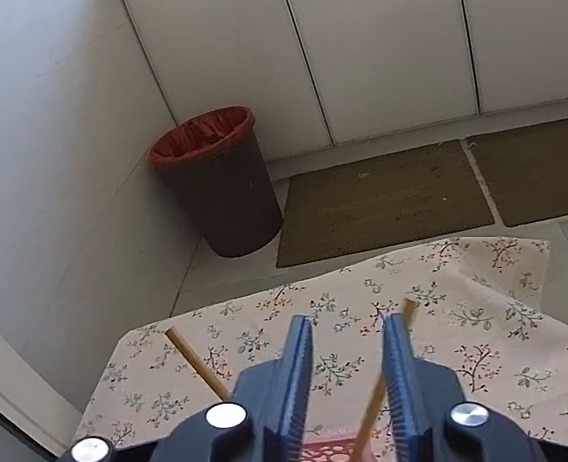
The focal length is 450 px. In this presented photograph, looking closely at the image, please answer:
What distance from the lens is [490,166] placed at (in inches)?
40.67

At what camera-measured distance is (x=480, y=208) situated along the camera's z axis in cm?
93.2

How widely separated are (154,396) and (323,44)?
867 millimetres

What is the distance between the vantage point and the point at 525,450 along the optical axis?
2.43 inches

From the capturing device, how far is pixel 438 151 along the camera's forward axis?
1153 millimetres

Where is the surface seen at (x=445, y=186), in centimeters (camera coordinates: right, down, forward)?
(38.8, -10.7, 103.2)

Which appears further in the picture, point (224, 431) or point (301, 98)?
point (301, 98)

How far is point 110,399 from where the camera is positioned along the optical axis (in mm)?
516

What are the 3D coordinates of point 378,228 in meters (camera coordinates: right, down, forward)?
(0.213, -0.006, 1.004)

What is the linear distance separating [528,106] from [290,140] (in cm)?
65.8

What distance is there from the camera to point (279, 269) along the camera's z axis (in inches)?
40.07

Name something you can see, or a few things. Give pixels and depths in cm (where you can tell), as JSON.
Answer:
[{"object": "floral tablecloth", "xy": [502, 359], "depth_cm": 37.8}, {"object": "red liner", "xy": [210, 134]}]

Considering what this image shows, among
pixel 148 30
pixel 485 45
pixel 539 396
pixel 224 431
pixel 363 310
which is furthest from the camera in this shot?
pixel 148 30

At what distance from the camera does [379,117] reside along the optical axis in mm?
1132

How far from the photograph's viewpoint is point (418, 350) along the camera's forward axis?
16.60 inches

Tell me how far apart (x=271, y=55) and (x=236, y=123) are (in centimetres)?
19.2

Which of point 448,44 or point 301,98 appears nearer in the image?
point 448,44

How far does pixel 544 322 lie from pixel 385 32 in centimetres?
82.4
